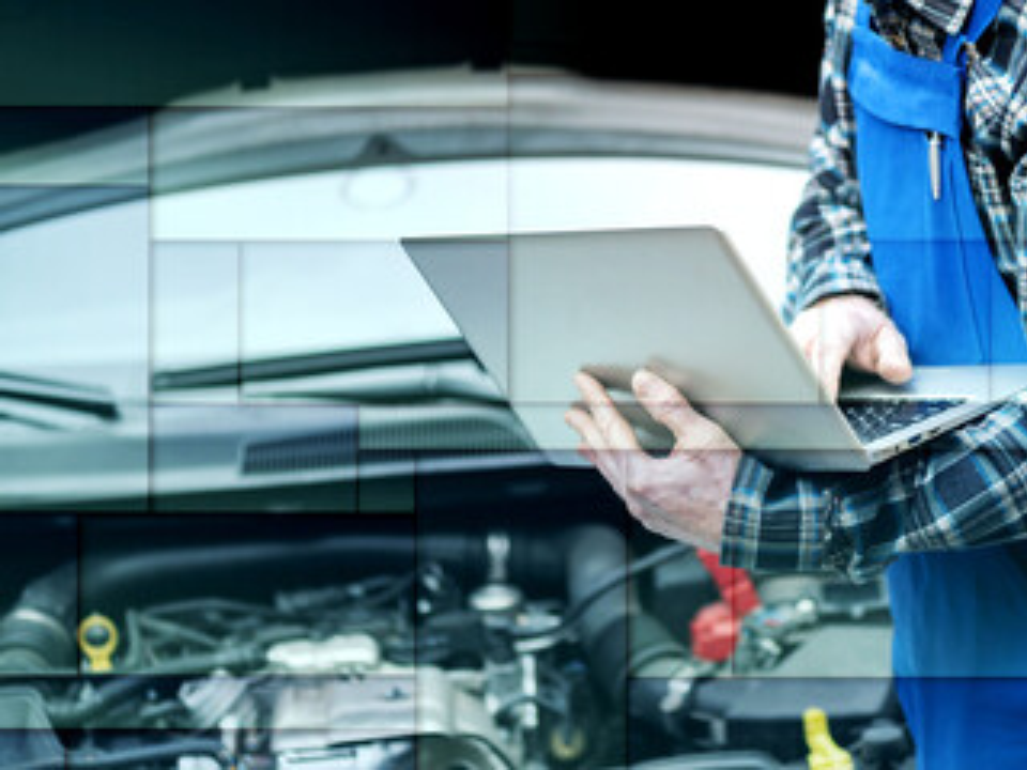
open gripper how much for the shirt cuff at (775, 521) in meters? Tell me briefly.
About 0.09m.
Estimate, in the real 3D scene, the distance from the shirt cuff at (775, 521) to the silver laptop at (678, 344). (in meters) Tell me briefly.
About 0.16m apart.
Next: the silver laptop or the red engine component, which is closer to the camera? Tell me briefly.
The silver laptop is the nearer one.
